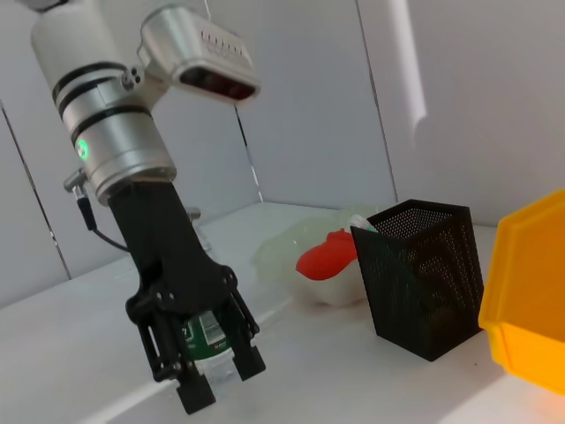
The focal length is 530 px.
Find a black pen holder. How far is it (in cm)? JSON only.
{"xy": [425, 276], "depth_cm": 42.1}
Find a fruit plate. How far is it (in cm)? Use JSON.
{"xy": [287, 251], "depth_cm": 66.5}
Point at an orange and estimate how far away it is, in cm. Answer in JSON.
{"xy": [328, 256], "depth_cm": 56.5}
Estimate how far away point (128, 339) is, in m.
0.633
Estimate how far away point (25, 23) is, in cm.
86.9
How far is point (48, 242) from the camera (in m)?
0.936
